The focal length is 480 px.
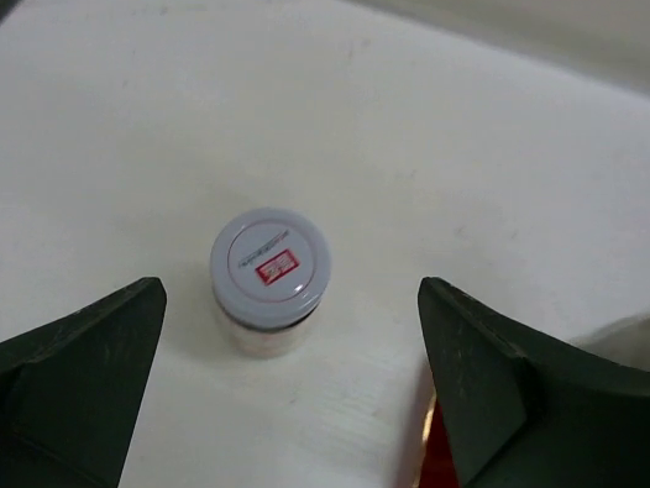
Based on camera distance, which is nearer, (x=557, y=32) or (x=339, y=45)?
(x=339, y=45)

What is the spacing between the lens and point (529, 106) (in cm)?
44.4

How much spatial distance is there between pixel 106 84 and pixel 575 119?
1.361 feet

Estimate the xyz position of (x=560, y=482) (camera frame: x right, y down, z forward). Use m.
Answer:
(0.034, 0.035, 0.071)

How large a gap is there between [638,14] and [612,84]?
0.063 meters

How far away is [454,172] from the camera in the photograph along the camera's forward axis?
0.401m

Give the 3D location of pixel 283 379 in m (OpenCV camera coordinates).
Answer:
(-0.027, 0.088, 0.313)

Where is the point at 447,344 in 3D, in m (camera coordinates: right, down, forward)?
(0.031, 0.025, 0.123)

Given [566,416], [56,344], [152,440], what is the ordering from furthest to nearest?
[152,440] → [56,344] → [566,416]

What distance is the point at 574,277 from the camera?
0.377 m

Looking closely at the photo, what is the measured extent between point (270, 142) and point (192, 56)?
11.2 centimetres

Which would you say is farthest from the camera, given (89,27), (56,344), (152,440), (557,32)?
(557,32)

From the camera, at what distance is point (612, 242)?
39.5 cm

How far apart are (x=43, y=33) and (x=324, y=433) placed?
0.398 metres

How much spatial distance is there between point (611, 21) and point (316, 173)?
32.0cm

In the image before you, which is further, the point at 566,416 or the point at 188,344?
the point at 188,344

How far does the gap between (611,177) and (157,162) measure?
382mm

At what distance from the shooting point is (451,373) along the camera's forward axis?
0.120 meters

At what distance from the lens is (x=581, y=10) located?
0.452 meters

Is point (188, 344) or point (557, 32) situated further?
point (557, 32)

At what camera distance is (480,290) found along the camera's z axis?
1.182 ft

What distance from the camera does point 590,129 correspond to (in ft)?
1.456

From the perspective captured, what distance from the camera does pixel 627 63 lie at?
1.586ft
